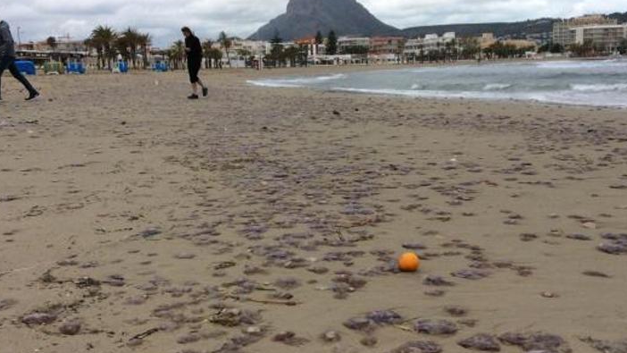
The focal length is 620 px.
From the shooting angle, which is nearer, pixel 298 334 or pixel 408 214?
pixel 298 334

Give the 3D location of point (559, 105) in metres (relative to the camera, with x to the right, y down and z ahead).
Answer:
(6.55, -1.88, 16.34)

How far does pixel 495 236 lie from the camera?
407 cm

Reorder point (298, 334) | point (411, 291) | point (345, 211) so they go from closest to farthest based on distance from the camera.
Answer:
point (298, 334)
point (411, 291)
point (345, 211)

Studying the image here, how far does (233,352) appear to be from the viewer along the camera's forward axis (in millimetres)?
2476

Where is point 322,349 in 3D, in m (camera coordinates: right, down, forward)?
(0.04, 0.70, 2.49)

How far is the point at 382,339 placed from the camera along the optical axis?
2.57m

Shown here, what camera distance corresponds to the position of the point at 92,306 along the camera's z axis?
2990mm

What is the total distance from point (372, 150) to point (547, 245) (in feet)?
14.4

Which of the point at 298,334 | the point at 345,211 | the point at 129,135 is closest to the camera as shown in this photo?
the point at 298,334

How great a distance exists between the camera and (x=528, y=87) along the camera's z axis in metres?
29.7

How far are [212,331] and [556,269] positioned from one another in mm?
1922

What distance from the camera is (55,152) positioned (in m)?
7.73

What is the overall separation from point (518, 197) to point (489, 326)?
275cm

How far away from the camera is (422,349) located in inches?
96.3

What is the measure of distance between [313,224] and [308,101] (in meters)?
14.2

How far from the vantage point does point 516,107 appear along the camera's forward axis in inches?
619

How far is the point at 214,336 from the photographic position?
2.63 metres

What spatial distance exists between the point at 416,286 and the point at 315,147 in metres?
5.36

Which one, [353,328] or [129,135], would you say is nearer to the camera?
[353,328]

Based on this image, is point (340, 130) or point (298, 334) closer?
point (298, 334)

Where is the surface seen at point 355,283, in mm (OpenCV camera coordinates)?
(222, 561, 3231)

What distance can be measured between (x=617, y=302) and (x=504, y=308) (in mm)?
552
